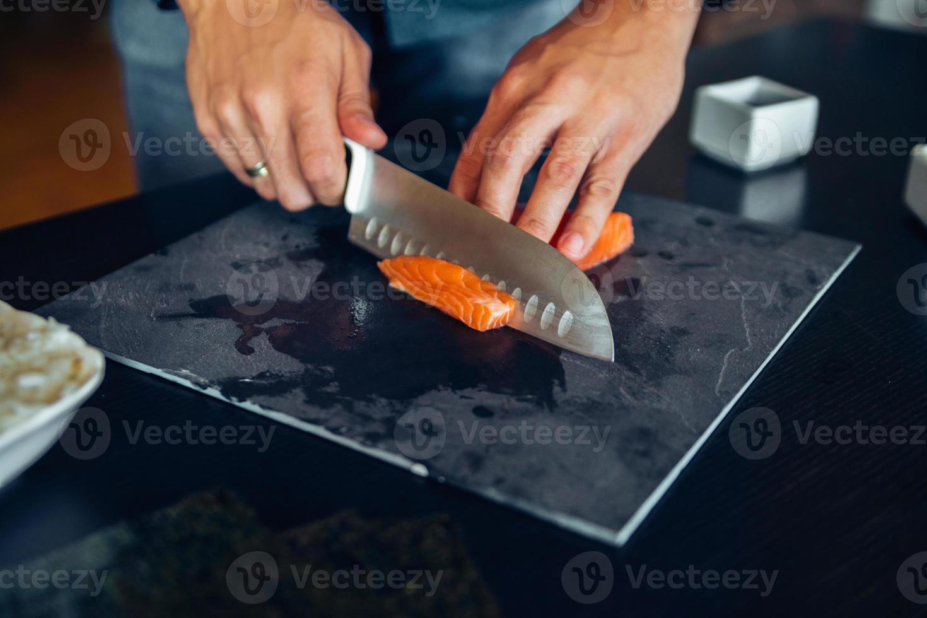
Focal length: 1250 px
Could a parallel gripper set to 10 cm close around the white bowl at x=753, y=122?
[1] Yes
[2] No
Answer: 1
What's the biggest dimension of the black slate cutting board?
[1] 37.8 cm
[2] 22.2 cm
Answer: 1
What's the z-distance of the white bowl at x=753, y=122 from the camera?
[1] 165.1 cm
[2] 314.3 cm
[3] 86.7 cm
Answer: 3
